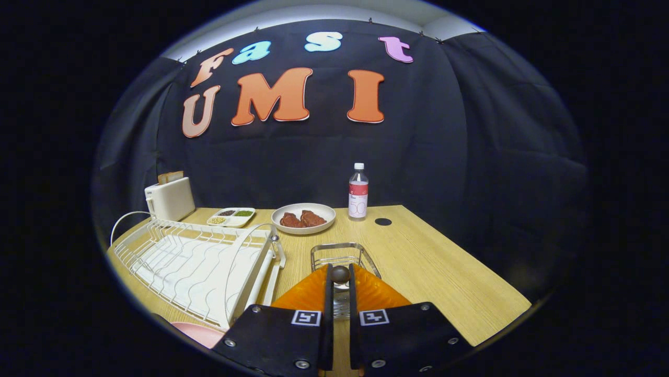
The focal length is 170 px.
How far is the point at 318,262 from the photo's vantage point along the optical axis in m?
0.31

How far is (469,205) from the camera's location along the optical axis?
657mm

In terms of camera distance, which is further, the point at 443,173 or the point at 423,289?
the point at 443,173

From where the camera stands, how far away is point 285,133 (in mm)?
596

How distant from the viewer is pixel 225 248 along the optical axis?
0.29 meters

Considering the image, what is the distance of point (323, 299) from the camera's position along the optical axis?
8.8 centimetres

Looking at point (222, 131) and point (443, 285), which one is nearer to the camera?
point (443, 285)

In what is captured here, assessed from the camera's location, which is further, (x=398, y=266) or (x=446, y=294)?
(x=398, y=266)

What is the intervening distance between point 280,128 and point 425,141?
1.958 ft

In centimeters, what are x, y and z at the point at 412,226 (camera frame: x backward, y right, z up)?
(-44.7, 20.5, -10.2)

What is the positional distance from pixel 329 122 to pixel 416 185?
1.548ft

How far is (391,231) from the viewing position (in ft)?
1.42

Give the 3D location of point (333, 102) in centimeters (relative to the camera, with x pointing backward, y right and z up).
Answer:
(-57.6, -2.4, 41.3)

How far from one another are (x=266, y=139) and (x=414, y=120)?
61.7 cm

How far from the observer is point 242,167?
2.022 ft

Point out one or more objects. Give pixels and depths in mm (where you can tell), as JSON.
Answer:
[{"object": "white wire dish rack", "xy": [198, 264]}, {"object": "pink plate", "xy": [197, 333]}, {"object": "spoon", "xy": [339, 273], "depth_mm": 124}, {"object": "white toaster", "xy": [168, 198]}, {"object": "small wire basket", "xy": [338, 251]}, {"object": "water bottle", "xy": [358, 191]}]

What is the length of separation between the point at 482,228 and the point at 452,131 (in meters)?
0.53

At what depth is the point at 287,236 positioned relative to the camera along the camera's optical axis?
15.87 inches
